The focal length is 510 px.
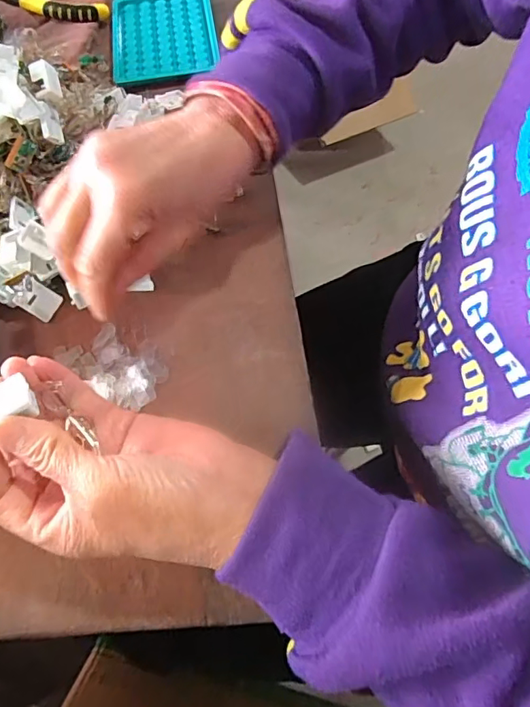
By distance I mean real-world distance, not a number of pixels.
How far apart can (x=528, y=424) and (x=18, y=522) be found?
0.761 feet

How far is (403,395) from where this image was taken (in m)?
0.347

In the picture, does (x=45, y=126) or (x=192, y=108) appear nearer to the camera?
(x=192, y=108)

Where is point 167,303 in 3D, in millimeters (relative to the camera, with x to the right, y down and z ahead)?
(-67, -36, 329)

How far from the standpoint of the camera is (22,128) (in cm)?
30.1

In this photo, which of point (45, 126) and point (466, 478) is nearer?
point (466, 478)

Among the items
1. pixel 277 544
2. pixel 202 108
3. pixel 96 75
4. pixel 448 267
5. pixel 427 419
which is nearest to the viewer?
pixel 277 544

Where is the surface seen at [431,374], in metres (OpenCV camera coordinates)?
(0.100, 0.008, 0.344)

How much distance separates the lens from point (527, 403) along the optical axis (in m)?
0.250

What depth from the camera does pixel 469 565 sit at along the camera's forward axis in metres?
0.243

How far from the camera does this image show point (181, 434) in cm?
25.4

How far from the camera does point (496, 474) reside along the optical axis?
25.3 cm

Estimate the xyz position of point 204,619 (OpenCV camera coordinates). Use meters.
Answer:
(-0.033, 0.125, 0.268)

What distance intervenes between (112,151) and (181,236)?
0.056 meters

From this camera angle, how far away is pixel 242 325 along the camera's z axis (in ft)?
1.067

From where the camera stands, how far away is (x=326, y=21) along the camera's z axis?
0.267 meters

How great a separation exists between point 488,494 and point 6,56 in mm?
395

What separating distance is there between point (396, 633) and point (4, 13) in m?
0.559

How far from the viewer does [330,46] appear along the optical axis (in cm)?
26.7

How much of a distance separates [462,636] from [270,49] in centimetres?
28.2

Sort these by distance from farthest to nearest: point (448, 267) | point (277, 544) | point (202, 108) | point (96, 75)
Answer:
1. point (96, 75)
2. point (448, 267)
3. point (202, 108)
4. point (277, 544)

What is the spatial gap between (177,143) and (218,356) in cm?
13.1

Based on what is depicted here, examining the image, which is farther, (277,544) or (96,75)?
(96,75)
